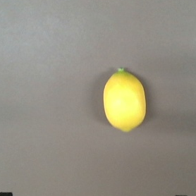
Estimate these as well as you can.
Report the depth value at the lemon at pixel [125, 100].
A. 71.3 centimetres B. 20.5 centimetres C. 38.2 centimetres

C

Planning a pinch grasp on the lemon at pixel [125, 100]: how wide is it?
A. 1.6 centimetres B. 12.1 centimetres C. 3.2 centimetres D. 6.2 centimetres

D

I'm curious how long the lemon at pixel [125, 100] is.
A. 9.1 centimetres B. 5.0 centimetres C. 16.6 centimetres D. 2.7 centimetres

A

